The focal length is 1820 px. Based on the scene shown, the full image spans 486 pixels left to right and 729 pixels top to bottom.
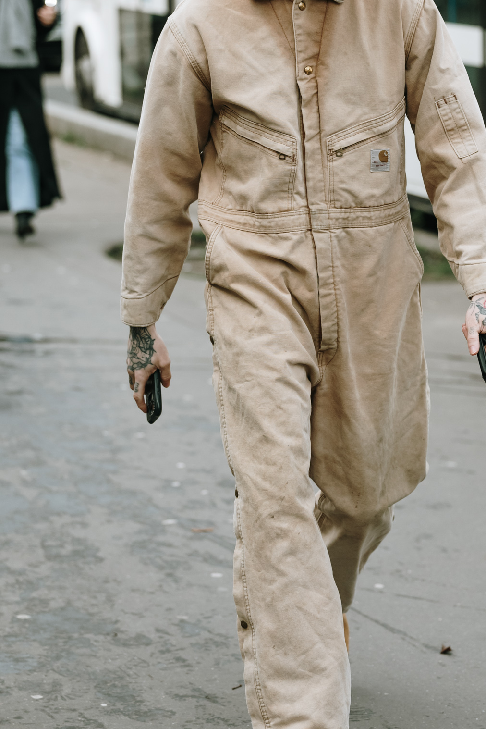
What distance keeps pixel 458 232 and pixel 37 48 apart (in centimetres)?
715

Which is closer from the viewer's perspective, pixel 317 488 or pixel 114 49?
pixel 317 488

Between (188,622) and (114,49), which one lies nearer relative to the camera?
(188,622)

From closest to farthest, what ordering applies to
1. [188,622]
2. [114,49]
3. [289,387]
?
[289,387] → [188,622] → [114,49]

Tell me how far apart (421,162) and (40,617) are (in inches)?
63.4

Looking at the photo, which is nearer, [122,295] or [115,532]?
[122,295]

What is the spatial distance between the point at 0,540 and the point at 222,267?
187cm

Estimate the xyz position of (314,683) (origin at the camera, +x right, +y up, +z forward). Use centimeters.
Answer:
(14, -62, 360)

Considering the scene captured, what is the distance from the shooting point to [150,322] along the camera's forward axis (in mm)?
3867

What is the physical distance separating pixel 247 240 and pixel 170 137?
274mm

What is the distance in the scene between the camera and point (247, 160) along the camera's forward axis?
3717mm

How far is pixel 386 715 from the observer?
13.4ft

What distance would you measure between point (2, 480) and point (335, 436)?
92.2 inches

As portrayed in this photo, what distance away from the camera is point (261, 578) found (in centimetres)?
363

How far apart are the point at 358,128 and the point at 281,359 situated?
51 cm

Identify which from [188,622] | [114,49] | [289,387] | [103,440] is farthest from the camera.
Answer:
[114,49]

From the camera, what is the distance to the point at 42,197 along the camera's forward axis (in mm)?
10469

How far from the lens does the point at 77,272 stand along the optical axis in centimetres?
953

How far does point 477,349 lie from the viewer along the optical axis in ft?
11.9

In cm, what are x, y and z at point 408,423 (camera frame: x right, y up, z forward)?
(35, -13, 389)

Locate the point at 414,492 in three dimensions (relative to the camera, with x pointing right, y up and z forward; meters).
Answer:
(0.54, -0.41, 5.78)

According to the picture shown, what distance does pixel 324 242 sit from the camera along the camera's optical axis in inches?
145

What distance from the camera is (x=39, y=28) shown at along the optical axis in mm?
10474
